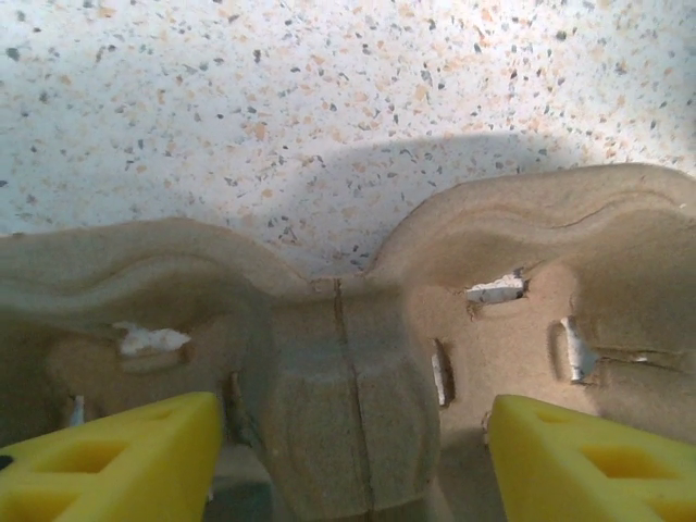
### What is the distance between the camera and the spot at x=622, y=260 (centimeters)?
12.2 cm

### What is the distance between the camera and the spot at x=545, y=335 (centimeters)?
13.7 cm

### What is the distance between the camera and the spot at x=405, y=323 (centimeters)?
9.7 cm

### What is the distance between the camera and the spot at x=274, y=112 (centimeters)?
13.4 cm

